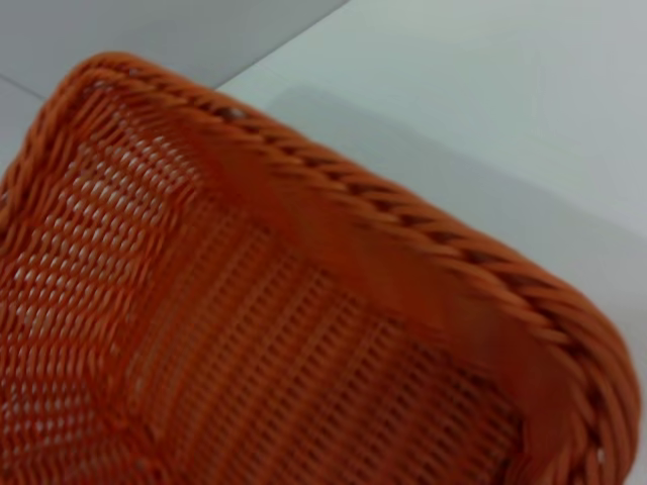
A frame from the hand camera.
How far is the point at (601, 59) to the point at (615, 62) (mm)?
6 mm
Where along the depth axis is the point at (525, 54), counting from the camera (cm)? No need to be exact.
29 cm
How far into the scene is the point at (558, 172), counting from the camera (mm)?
256 mm
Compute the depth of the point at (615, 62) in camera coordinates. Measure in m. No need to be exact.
0.27 m
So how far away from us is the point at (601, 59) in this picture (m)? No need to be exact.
0.27 m
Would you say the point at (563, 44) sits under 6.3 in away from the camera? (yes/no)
No
